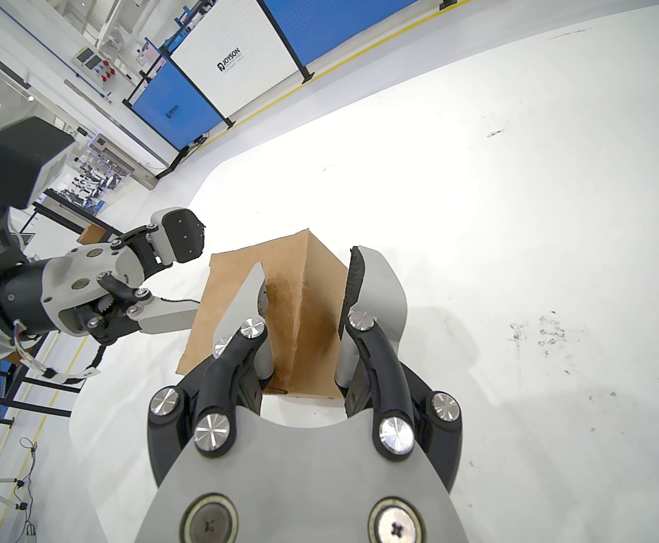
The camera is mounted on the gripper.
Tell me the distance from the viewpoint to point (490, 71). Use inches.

It's roughly 9.2in from the lens.

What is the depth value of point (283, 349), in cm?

Roughly 10.9cm from the viewpoint.

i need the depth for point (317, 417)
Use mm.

Close to 166mm.

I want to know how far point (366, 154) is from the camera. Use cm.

I'd estimate 28.1cm.

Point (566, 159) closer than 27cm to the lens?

Yep.

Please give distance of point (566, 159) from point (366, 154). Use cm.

Looks like 18.0cm.

